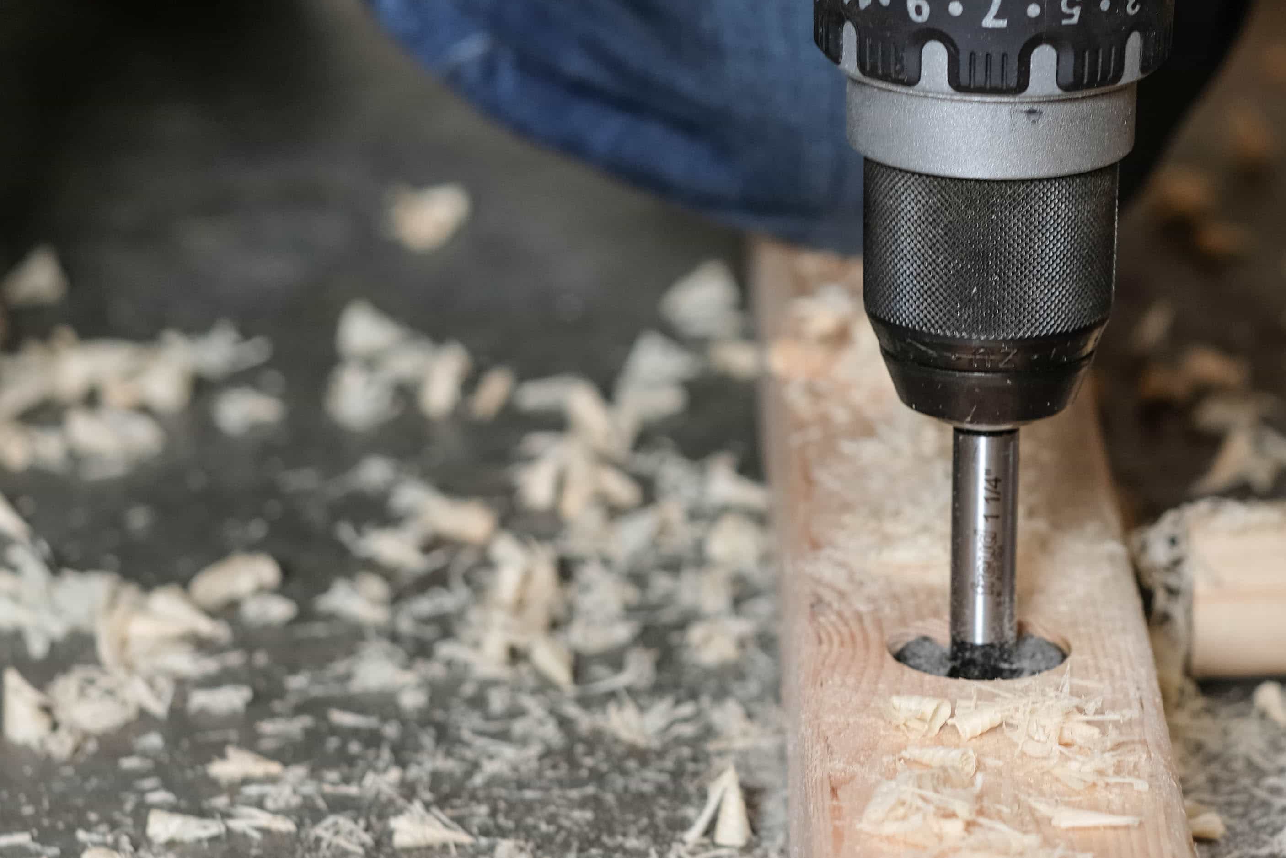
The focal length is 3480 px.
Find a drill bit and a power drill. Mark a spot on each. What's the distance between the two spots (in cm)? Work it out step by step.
Drill bit: at (985, 555), depth ≈ 60.5 cm
Power drill: at (1020, 30), depth ≈ 55.2 cm
Gap in the image plane ≈ 8.9 cm
Depth gap = 60.5 − 55.2 = 5.3 cm
Straight-line distance = √(gap in the image plane² + depth gap²) = √(8.9² + 5.3²) = 10.4 cm
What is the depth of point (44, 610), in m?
0.696
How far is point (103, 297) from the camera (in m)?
0.853
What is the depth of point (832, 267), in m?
0.807
